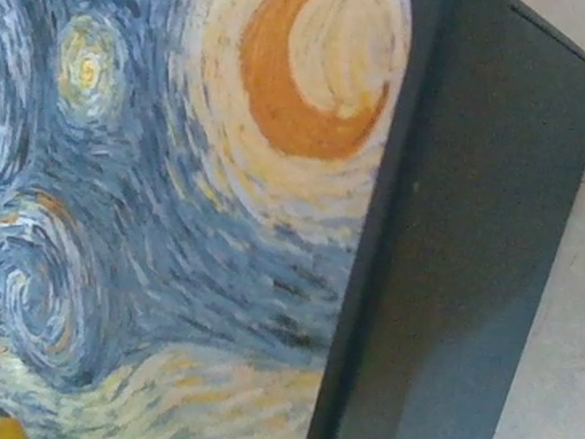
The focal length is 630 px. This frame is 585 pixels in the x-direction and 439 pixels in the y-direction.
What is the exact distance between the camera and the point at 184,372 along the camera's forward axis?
7.7 cm

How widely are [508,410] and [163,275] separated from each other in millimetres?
84

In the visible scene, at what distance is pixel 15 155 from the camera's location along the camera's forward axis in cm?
9.7

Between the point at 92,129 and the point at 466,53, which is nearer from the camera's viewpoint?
the point at 466,53

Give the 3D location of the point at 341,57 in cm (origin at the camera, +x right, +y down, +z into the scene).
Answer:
(0.5, -1.6, 6.2)

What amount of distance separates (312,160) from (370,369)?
23mm

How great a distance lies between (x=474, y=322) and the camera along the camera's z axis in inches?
3.62

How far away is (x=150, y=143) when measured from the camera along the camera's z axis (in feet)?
0.26

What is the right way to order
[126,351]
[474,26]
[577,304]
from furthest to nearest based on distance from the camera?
[577,304] → [126,351] → [474,26]

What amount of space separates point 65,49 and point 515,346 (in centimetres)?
9.2

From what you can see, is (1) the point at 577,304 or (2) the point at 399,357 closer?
(2) the point at 399,357

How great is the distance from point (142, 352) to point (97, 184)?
0.02 metres

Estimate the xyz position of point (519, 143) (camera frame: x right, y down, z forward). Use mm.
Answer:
(30, -10, 82)

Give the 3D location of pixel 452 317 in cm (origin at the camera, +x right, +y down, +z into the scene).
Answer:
(2.1, 1.3, 8.2)

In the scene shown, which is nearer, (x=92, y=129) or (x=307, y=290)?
(x=307, y=290)

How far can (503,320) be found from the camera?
105 mm

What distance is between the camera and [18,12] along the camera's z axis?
95mm

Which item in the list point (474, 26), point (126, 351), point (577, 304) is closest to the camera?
point (474, 26)

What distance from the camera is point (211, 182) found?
73mm

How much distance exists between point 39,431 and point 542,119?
87mm

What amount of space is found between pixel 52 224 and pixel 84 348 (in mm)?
18

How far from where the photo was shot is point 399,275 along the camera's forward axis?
0.210ft

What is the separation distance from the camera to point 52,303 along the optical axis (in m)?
0.09
